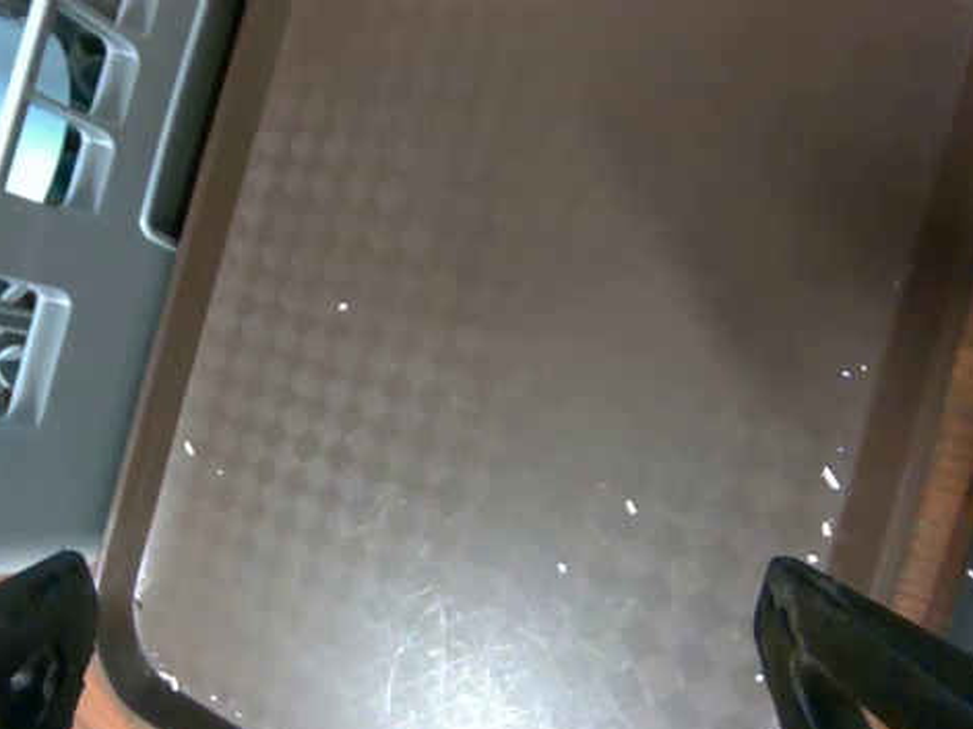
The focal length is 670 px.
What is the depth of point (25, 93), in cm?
24.9
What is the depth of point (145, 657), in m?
0.318
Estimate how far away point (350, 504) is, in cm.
28.1
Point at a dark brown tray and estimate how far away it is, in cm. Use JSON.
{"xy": [573, 281], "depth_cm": 25.1}
